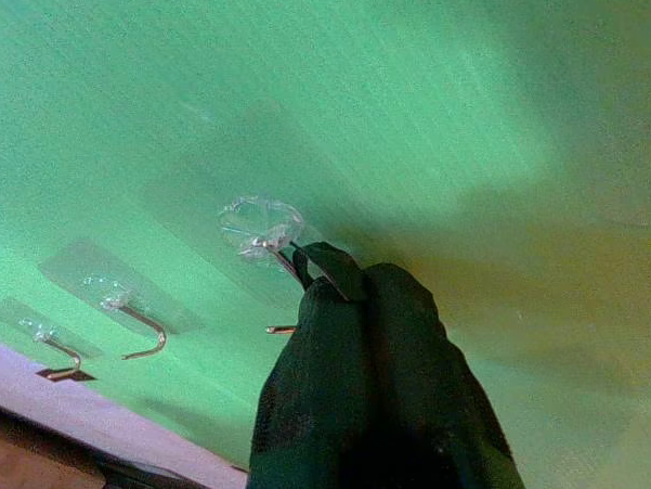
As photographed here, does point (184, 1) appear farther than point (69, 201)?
No

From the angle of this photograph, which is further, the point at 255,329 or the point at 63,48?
the point at 255,329

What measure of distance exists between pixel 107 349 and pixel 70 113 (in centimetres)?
18.0

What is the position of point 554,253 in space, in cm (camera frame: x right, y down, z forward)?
(4.7, 0.2, 9.0)

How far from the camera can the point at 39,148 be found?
0.12m

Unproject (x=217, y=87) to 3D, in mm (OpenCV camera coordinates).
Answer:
(-21, -31, 84)

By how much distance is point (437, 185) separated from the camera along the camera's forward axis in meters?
0.09

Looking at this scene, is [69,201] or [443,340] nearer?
[443,340]

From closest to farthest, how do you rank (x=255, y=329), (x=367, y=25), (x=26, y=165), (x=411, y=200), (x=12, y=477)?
(x=367, y=25)
(x=411, y=200)
(x=26, y=165)
(x=255, y=329)
(x=12, y=477)

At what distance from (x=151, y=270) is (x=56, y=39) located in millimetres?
82

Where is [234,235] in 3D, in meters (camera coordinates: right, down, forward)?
(-0.025, -0.002, 0.117)

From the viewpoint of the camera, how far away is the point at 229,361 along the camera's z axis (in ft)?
0.64

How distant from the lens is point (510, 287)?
10.0cm

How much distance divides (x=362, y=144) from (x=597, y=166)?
0.04 meters

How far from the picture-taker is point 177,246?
0.431ft

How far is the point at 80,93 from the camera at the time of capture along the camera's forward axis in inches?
3.75

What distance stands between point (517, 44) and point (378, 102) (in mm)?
23

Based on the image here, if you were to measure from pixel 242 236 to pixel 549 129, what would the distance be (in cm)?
7.6

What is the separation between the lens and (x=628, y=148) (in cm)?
6.9

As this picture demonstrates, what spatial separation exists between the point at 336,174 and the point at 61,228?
109 millimetres

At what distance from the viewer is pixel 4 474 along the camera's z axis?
2.173 ft

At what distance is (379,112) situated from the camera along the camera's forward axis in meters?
0.08

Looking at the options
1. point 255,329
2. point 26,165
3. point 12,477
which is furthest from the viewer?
point 12,477
